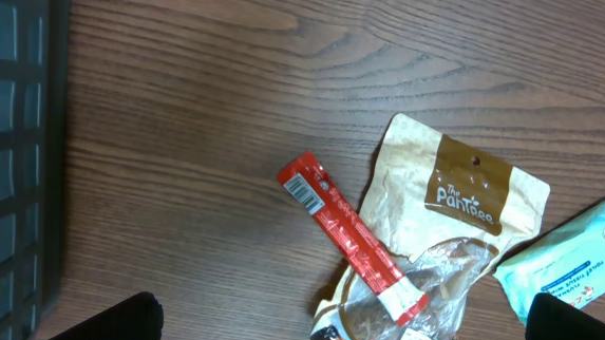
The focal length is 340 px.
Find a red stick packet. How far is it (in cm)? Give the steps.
Position in the image: (348, 238)
Edge pixels: (291, 163), (416, 316)
Size in the image = √((416 − 291)² + (316 − 163)²) = 198 px
Physical size ≈ 15.7 cm
Distance from the camera = focal length × physical size / size in the image = 340 × 15.7 / 198 = 27.0 cm
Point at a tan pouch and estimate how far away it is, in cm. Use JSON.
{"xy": [454, 227], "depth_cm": 26.3}
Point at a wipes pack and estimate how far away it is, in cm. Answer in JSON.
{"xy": [575, 259], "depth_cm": 29.4}
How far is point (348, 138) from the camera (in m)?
0.267
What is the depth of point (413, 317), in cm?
27.6
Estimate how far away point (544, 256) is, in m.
0.292
